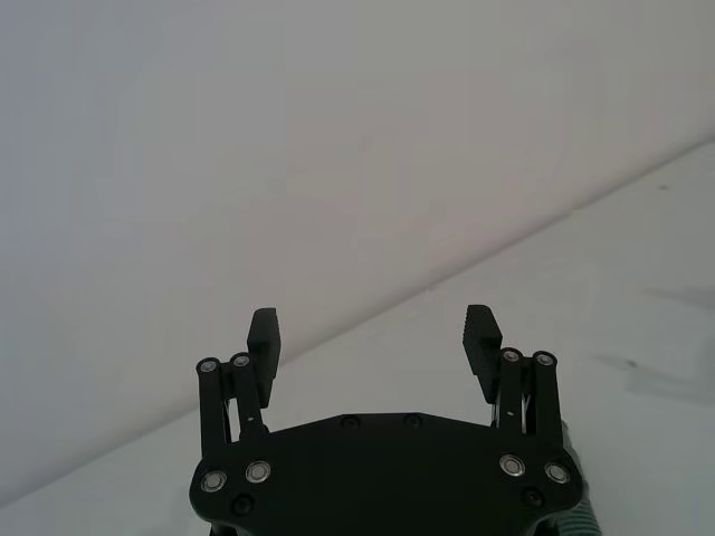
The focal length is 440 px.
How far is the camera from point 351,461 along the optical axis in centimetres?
9.5

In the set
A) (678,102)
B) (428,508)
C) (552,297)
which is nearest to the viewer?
(428,508)

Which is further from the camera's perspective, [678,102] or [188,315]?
[678,102]

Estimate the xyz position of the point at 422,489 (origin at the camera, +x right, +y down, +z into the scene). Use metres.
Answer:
(0.013, 0.044, 0.088)

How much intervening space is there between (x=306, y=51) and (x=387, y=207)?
0.130 m

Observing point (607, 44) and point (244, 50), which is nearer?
point (244, 50)

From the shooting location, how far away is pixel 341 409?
0.270m

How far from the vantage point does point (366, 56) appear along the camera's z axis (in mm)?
299

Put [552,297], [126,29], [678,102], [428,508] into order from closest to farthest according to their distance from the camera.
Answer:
1. [428,508]
2. [126,29]
3. [552,297]
4. [678,102]

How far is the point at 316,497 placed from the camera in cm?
8.7

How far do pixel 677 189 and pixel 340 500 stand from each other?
54.2 cm

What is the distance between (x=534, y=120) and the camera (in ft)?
1.316

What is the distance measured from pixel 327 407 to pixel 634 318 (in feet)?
0.737

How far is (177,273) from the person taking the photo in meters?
0.284

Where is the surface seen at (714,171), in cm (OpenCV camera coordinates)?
(41.1, -11.3, 50.0)

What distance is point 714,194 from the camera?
0.454 metres

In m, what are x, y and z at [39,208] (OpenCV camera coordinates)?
(-0.169, -0.033, 0.232)

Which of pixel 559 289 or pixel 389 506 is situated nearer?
pixel 389 506

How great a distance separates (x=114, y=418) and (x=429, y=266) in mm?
273

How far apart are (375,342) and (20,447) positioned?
23.3 cm

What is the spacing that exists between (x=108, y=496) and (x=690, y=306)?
0.400 m

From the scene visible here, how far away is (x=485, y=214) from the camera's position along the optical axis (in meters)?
0.415

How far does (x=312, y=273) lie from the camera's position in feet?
1.110
